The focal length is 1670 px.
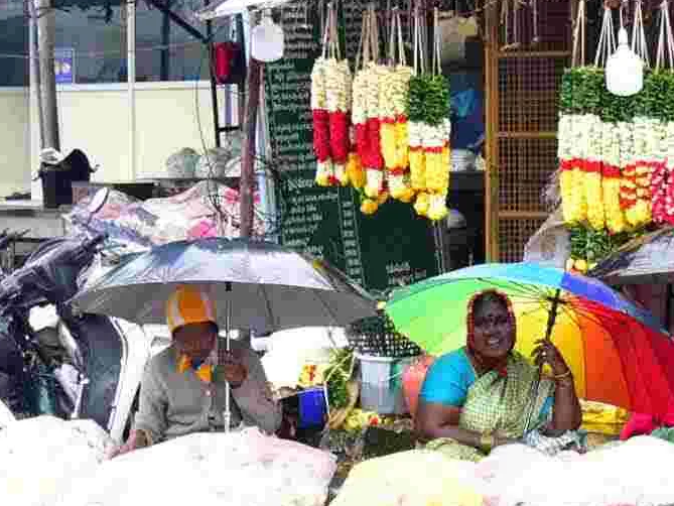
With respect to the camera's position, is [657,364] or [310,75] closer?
[657,364]

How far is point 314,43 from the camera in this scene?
36.1 ft

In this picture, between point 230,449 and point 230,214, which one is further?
point 230,214

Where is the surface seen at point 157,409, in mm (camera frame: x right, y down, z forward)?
(-779, 683, 7352)

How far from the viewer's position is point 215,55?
13157 millimetres

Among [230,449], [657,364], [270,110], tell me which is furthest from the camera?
[270,110]

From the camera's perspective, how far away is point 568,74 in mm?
8753

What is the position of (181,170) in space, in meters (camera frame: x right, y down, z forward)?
(-1.31, -0.70, 14.32)

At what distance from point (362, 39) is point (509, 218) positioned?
163 centimetres

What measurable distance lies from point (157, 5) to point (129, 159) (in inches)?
185

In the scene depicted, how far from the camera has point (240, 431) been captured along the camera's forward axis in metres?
6.93

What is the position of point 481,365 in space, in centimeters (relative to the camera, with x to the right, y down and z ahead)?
(65, 51, 759)

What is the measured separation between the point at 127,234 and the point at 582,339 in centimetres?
438

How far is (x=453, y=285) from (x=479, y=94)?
4.44m

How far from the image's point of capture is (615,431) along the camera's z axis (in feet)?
27.0

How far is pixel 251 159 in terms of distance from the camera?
9.39m

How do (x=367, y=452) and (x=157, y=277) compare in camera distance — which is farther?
(x=367, y=452)

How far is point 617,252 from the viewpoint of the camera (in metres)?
7.74

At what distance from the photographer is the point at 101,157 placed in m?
17.5

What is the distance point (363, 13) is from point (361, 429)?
272 centimetres

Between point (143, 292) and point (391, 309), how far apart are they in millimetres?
1307

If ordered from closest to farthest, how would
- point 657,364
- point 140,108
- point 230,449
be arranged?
point 230,449 < point 657,364 < point 140,108

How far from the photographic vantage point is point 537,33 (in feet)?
34.4
